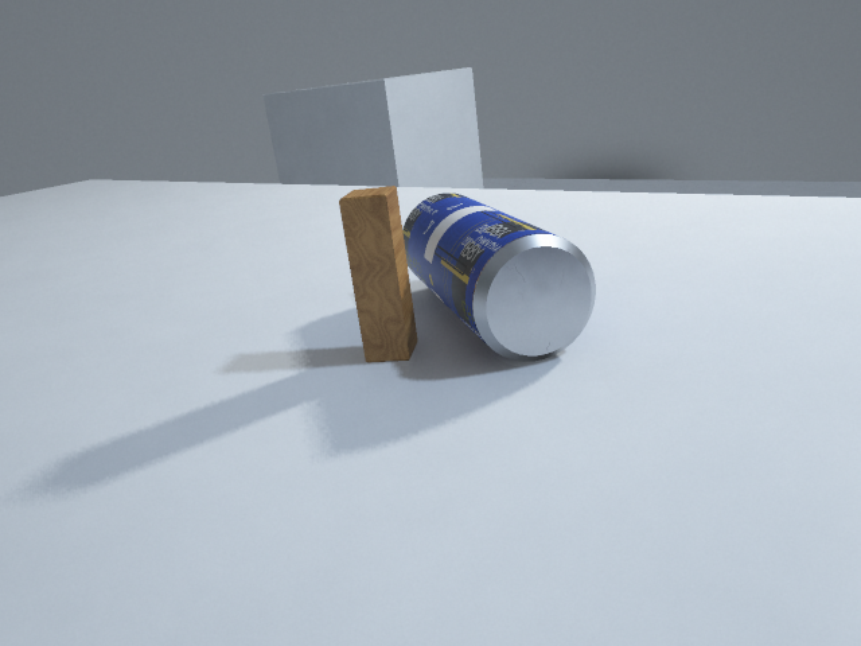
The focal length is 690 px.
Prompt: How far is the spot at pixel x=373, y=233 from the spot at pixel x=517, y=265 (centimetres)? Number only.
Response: 6

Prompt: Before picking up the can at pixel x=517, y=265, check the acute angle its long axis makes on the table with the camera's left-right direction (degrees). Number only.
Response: 75

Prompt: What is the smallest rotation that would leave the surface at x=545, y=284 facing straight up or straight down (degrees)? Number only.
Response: 90

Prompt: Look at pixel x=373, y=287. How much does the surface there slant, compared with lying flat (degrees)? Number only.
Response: 90

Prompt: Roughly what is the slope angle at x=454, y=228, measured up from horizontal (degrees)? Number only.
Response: 34

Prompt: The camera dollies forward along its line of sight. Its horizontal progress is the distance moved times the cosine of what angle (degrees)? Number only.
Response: 20

